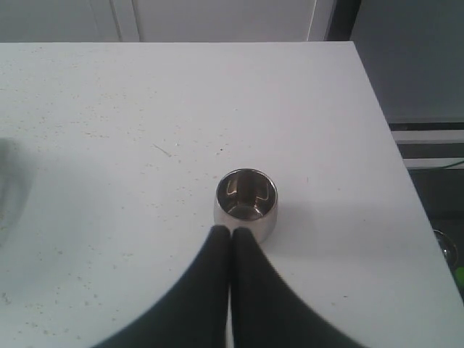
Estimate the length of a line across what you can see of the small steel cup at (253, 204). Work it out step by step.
True span ~ 7.0 cm
Endpoints: (217, 189), (276, 214)
Span in pixels = sqrt((276 - 217)**2 + (214 - 189)**2) = 64 px
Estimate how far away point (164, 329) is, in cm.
6.2
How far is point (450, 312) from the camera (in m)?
0.38
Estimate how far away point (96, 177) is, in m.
0.49
